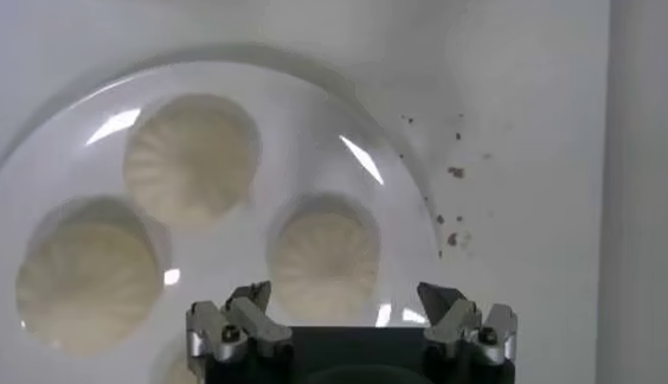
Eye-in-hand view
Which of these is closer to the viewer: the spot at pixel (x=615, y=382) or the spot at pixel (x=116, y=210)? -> the spot at pixel (x=116, y=210)
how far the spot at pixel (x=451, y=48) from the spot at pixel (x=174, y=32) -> 0.215m
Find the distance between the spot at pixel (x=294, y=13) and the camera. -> 0.298m
